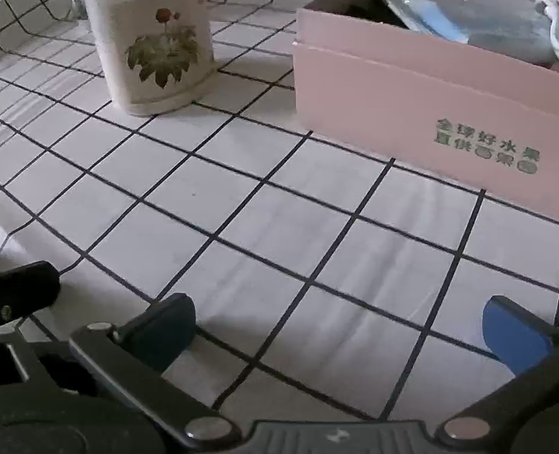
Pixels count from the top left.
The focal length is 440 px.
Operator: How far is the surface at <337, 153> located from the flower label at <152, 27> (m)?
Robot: 0.121 metres
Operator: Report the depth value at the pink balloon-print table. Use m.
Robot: not in this picture
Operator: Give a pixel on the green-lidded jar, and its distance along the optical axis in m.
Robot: green-lidded jar not visible
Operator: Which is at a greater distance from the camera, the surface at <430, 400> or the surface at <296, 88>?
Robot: the surface at <296, 88>
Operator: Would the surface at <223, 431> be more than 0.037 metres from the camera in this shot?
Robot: yes
